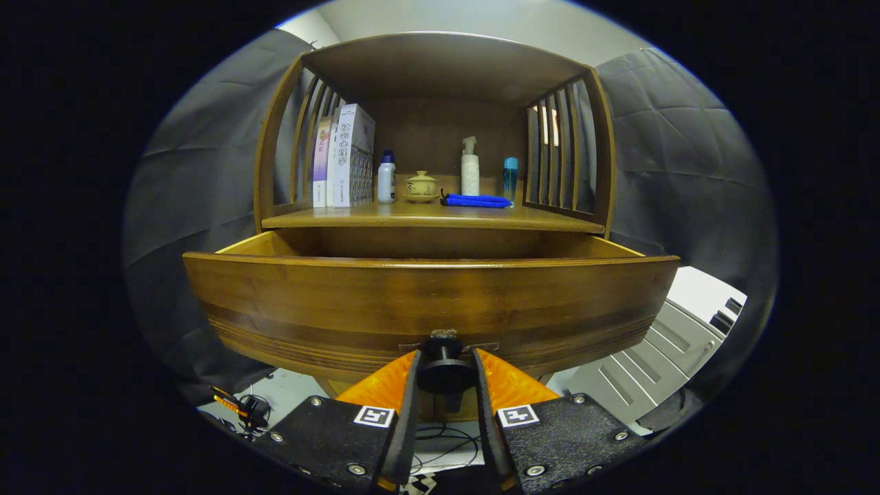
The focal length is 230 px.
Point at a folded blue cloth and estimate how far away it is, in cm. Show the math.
Position in the image: (476, 201)
Edges: (441, 199), (511, 203)
Span in pixels = sqrt((511 - 441)^2 + (203 - 199)^2) = 70 px
Real span ≈ 14.4 cm
Distance from the camera = focal length * real span / span in pixels = 230 * 14.4 / 70 = 47.3 cm
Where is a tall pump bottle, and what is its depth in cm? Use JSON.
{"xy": [470, 168], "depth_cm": 49.0}
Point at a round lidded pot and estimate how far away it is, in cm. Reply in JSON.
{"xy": [421, 188], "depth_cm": 46.2}
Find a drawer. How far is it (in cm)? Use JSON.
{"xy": [275, 242], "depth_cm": 26.1}
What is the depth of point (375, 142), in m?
0.517
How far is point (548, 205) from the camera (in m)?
0.461
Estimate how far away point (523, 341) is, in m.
0.154
